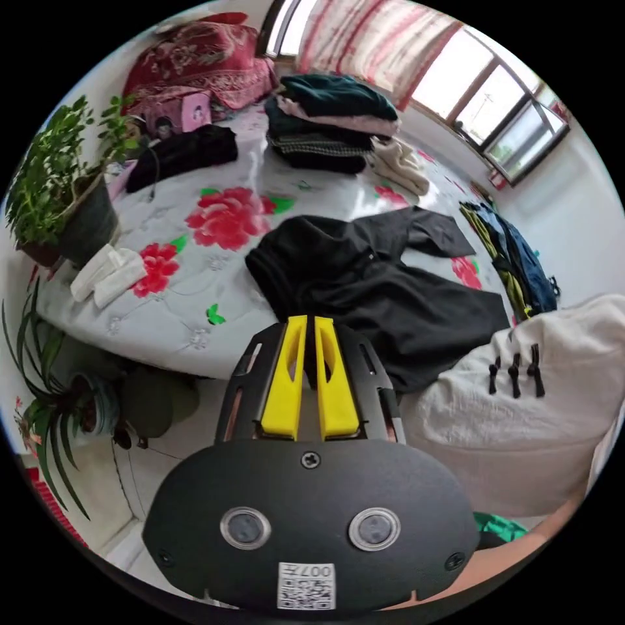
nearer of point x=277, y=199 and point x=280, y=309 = point x=280, y=309
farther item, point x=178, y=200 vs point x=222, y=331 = point x=178, y=200
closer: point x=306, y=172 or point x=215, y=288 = point x=215, y=288
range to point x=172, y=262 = 337 millimeters
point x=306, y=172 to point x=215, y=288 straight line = 544 millimeters
